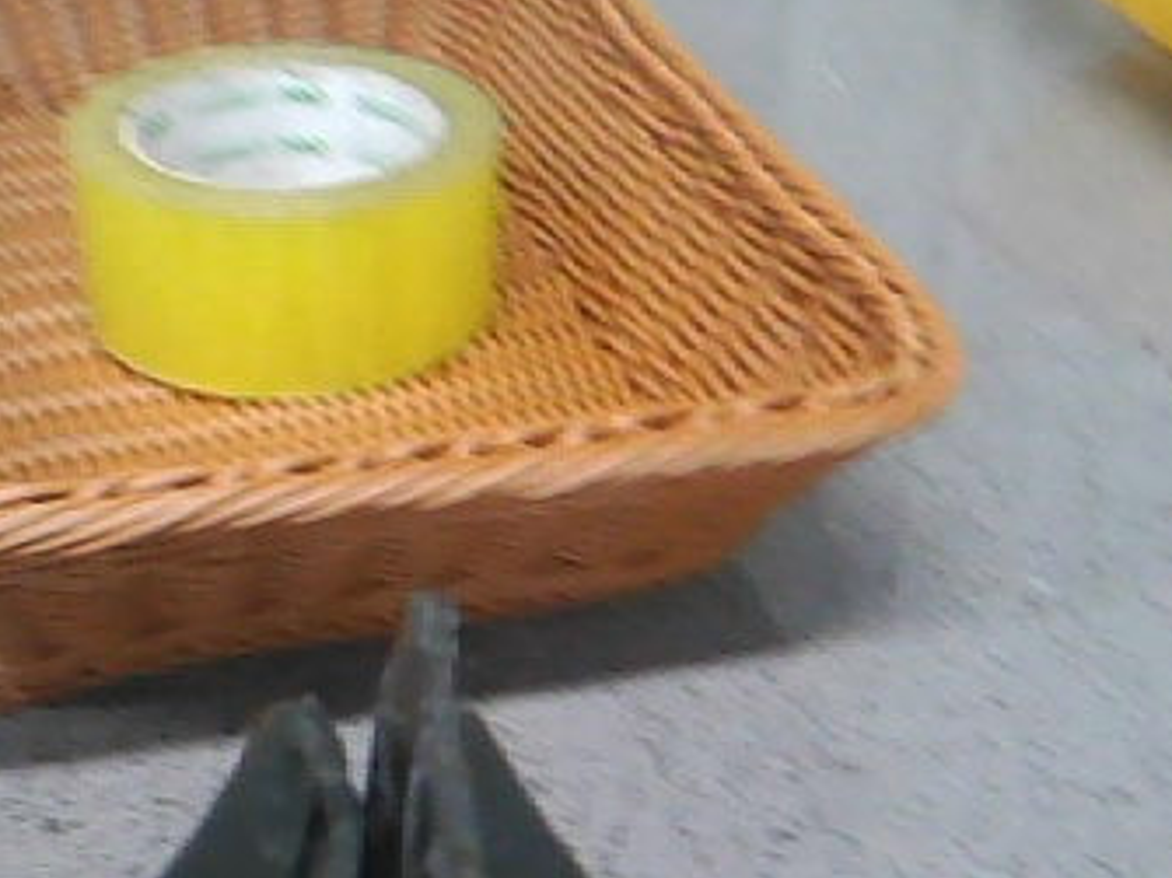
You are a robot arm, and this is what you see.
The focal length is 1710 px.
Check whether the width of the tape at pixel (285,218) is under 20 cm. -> Yes.
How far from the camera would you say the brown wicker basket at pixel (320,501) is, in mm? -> About 300 mm.
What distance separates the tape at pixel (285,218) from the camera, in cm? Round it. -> About 39 cm.
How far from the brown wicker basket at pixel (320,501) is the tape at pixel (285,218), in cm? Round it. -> About 11 cm.
